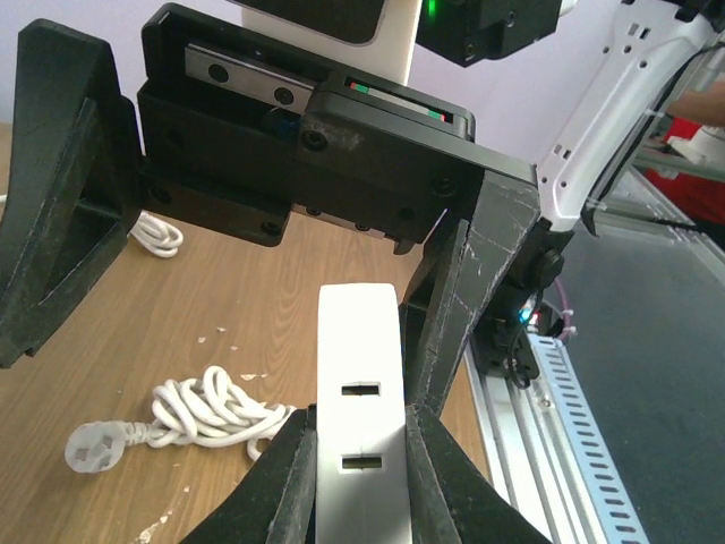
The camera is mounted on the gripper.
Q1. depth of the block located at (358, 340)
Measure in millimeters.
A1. 87

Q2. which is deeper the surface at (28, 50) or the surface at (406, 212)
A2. surface at (406, 212)

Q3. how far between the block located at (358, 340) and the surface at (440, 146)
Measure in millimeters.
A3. 64

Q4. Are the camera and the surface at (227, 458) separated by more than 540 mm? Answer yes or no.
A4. no

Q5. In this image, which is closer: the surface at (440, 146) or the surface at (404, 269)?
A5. surface at (440, 146)

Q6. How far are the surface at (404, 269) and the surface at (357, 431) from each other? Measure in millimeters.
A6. 506

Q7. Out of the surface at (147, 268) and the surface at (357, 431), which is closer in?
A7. surface at (357, 431)

